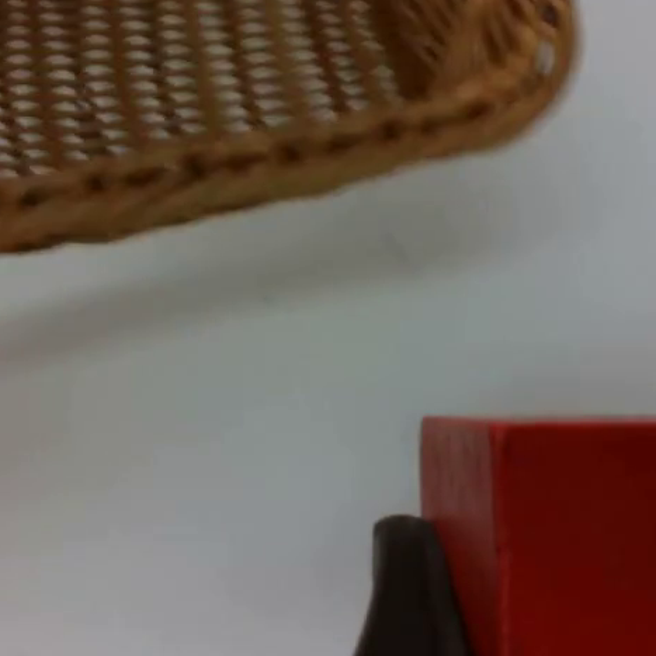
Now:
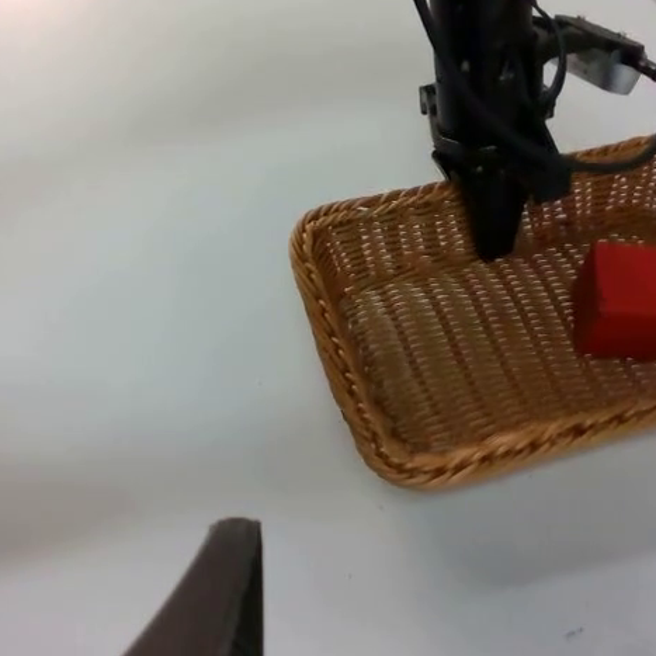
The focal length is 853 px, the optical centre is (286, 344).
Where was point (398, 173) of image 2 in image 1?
out of view
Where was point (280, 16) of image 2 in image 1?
out of view
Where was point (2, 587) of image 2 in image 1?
out of view
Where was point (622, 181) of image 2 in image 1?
out of view
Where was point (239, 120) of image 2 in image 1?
out of view
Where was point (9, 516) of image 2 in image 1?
out of view
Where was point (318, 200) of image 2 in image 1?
out of view
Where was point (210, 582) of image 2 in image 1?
on the gripper
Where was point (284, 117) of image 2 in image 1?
out of view
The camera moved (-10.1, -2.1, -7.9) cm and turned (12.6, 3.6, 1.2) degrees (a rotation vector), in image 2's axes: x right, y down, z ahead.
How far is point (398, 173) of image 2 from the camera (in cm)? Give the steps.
Same point in image 1: out of view, so can't triangulate
Depth ≈ 66.1 cm
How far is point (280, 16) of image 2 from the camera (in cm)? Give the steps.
Same point in image 1: out of view, so can't triangulate
Depth ≈ 74.3 cm
